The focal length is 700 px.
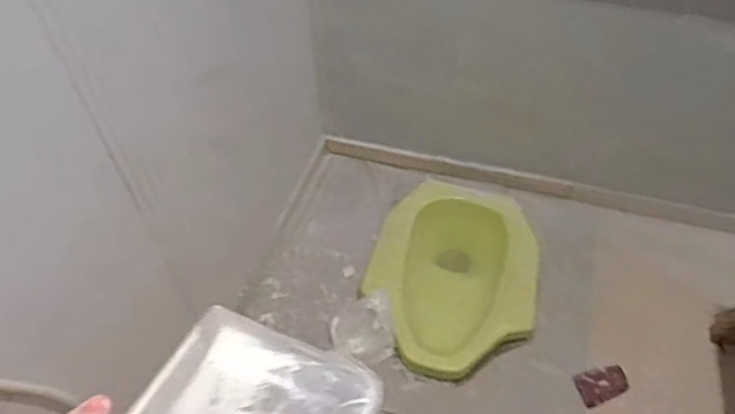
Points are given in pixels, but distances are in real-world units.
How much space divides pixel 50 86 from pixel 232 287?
2.509ft

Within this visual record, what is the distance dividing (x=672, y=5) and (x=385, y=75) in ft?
1.953

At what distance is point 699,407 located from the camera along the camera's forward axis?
1392 millimetres

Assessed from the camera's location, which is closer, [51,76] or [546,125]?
[51,76]

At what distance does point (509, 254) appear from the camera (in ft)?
5.053

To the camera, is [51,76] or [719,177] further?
[719,177]

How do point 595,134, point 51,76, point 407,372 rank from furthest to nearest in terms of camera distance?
point 595,134, point 407,372, point 51,76

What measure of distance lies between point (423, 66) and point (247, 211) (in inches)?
19.79

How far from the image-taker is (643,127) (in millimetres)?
1523

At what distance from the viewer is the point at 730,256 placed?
60.02 inches

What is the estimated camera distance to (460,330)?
145.8 cm

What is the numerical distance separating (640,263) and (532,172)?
316mm

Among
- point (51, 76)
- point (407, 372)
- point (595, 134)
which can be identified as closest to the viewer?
point (51, 76)

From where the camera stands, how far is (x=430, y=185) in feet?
5.357

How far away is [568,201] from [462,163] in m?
0.257

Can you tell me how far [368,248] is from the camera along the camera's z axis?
159.9 cm

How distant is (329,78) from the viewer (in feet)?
5.068

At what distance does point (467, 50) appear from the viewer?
1.533 meters

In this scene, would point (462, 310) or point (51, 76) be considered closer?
point (51, 76)

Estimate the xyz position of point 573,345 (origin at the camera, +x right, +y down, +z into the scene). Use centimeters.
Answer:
(42.4, 28.4, 144.7)

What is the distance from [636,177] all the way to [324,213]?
2.343 feet

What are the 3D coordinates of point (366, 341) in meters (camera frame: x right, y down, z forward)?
(-0.001, 0.270, 1.408)

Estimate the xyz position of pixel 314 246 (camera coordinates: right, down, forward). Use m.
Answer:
(-0.120, 0.091, 1.592)
